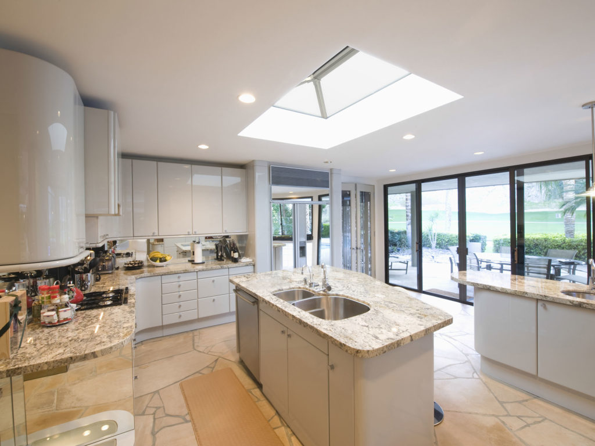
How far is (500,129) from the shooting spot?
268 cm

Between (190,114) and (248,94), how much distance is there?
643 mm

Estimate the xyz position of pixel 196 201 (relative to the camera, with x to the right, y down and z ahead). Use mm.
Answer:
(-1551, -333, 3943)

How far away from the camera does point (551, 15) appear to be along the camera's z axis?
1.17 metres

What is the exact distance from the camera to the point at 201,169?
396cm

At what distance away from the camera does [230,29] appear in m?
1.26

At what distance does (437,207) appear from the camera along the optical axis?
5.04 meters

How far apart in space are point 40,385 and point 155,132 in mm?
2580

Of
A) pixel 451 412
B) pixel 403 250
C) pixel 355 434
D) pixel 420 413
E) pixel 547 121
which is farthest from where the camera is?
pixel 403 250

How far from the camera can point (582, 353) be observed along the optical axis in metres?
1.95

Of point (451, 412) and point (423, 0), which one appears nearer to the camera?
point (423, 0)

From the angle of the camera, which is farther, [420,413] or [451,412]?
[451,412]

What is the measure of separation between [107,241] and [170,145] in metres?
1.58

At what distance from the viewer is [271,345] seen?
2.08 metres

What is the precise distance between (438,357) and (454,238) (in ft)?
8.83

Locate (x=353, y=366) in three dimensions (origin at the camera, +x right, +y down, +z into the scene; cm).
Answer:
(28, 73, 131)

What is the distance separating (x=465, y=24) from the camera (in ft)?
4.00

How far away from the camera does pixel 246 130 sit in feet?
9.58

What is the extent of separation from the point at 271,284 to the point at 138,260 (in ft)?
7.97

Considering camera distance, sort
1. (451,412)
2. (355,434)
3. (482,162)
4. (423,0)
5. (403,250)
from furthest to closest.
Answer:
(403,250)
(482,162)
(451,412)
(355,434)
(423,0)

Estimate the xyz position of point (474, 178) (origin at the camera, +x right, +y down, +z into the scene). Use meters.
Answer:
(3.10, -0.78, 4.52)

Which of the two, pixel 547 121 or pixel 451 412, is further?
pixel 547 121

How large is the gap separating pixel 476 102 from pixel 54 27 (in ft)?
8.77
